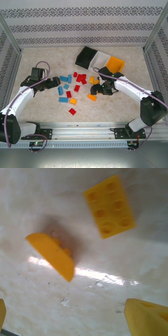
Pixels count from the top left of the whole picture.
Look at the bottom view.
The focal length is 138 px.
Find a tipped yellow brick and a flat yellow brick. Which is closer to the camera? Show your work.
Tipped yellow brick: pixel (51, 256), depth ~ 14.0 cm
Flat yellow brick: pixel (109, 206), depth ~ 11.9 cm
Compare the depths: 11.9 < 14.0
Answer: flat yellow brick
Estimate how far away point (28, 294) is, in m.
0.210
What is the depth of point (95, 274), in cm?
16.6
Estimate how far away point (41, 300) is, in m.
0.206
